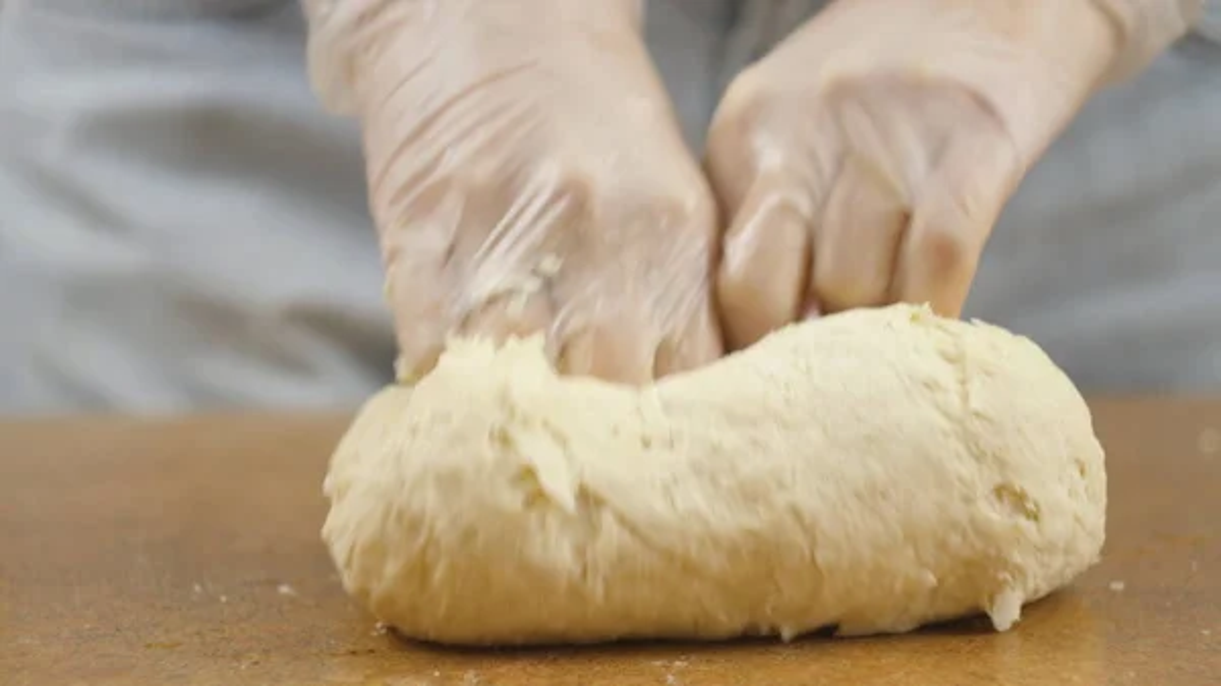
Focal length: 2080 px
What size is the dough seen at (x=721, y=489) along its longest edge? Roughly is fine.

22 cm

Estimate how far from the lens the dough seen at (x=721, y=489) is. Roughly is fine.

57 cm

